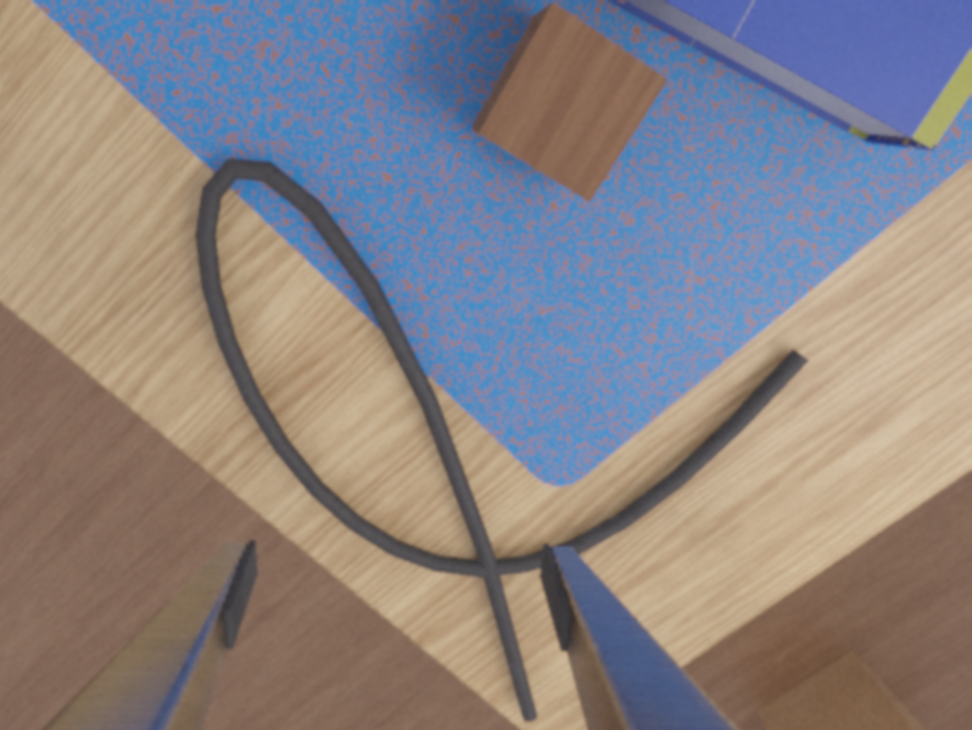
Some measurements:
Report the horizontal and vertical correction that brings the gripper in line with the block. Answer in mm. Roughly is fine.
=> 43 to the right, 87 up
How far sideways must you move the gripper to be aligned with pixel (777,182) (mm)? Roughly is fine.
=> 116 to the right
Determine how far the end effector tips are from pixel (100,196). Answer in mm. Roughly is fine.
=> 157
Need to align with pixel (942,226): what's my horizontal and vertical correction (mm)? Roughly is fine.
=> 171 to the right, 51 up
